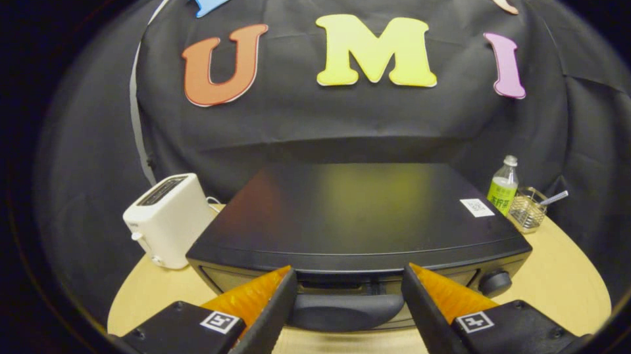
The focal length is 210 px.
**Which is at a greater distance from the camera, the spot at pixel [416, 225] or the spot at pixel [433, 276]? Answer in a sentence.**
Given the spot at pixel [416, 225] and the spot at pixel [433, 276], the farther one from the lens is the spot at pixel [416, 225].

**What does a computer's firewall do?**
It filters network traffic to block unwanted connections.

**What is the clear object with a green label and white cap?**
A plastic bottle

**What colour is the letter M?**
The letter M is yellow.

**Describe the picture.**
A gripper with two orange-tipped fingers faces a black oven on a round, light-coloured table, with a white appliance on the left, a bottle and a small wire basket on the right, and colourful letters on a dark cloth behind.

